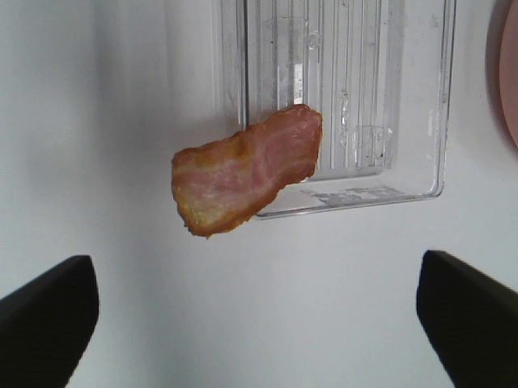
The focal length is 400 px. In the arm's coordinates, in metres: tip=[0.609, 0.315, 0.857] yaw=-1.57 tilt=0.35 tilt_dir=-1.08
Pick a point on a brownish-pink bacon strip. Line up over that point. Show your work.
Brownish-pink bacon strip: at (246, 169)
Spot straight below the gripper: (211, 218)
Error right in the image ≈ 0.020 m
Error up in the image ≈ 0.019 m
Image right, in the arm's axes = (cos(yaw), sin(yaw)) = (cos(-1.57), sin(-1.57)) = (0.001, -1.000)
Image up, in the arm's axes = (-sin(yaw), cos(yaw)) = (1.000, 0.001)
Move = error right × image right + error up × image up = 0.020 × (0.001, -1.000) + 0.019 × (1.000, 0.001) = (0.019, -0.020) m
New position = tip + move = (0.609, 0.315) + (0.019, -0.020) = (0.628, 0.295) m
Length of the move = √(0.019² + (-0.020)²) = 0.028 m
Lined up already (within 0.02 m)? 0.028 ≥ 0.02, so no
